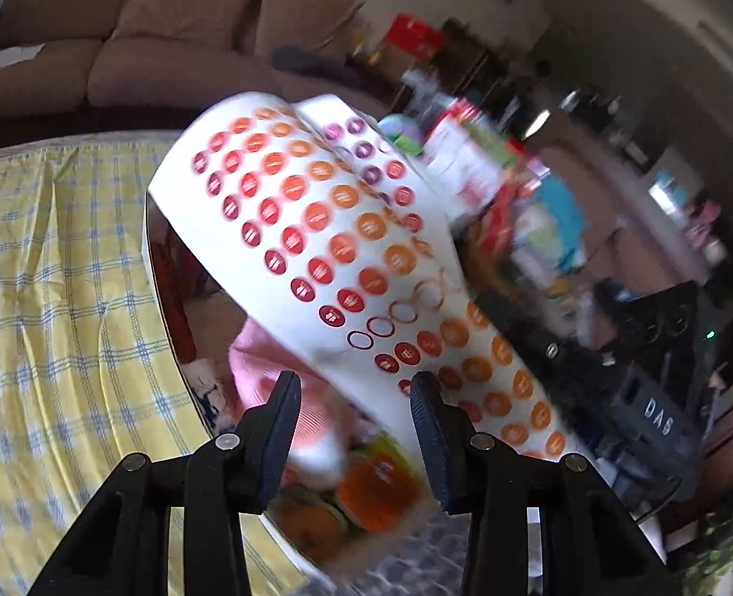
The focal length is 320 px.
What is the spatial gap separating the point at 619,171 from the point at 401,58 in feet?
4.949

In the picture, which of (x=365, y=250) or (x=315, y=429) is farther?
(x=315, y=429)

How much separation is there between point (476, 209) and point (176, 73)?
0.879m

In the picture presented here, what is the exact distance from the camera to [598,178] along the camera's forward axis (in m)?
1.391

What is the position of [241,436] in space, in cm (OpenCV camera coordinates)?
(-3.4, 3.8, 7.9)

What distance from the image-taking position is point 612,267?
1340 millimetres

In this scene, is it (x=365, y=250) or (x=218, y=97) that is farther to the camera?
(x=218, y=97)

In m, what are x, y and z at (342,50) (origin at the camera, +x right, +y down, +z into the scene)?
(-0.108, -1.268, 1.302)

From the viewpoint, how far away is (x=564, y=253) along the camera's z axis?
4.403 feet

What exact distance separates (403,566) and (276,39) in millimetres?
1658

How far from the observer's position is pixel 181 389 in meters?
0.207

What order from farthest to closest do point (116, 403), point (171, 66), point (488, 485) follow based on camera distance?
point (171, 66)
point (116, 403)
point (488, 485)

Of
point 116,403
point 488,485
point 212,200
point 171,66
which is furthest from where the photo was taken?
point 171,66

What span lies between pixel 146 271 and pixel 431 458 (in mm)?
284

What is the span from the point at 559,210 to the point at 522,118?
2.047 meters

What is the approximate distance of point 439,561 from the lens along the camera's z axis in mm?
211

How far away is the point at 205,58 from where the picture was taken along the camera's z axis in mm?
757

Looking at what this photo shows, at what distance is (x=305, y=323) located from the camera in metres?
0.131

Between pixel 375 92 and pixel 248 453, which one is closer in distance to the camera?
pixel 248 453

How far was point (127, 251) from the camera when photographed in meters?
0.248

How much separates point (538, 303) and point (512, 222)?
159 millimetres

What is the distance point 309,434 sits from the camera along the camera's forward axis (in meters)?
0.176

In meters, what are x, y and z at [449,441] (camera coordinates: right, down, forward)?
(0.024, 0.040, 0.083)
